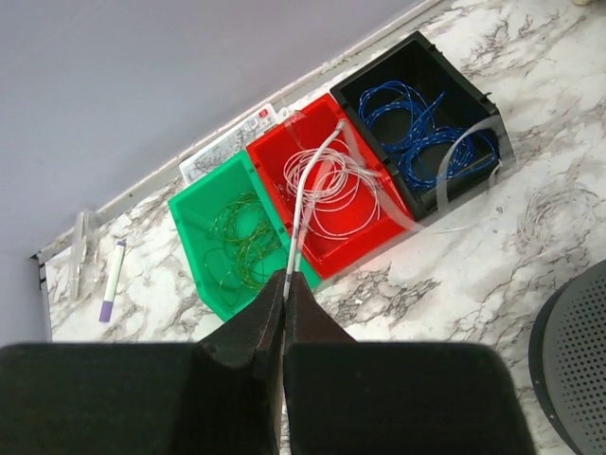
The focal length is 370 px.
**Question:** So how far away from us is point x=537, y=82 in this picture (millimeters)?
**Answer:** Approximately 432 mm.

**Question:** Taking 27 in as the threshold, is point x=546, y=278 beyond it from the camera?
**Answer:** no

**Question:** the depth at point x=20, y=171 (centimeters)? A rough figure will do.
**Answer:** I'd say 52 cm.

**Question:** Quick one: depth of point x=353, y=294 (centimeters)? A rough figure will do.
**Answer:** Close to 43 cm.

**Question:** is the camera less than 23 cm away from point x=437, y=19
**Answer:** no

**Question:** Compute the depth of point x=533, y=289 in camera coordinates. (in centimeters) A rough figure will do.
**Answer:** Roughly 37 cm from the viewpoint.

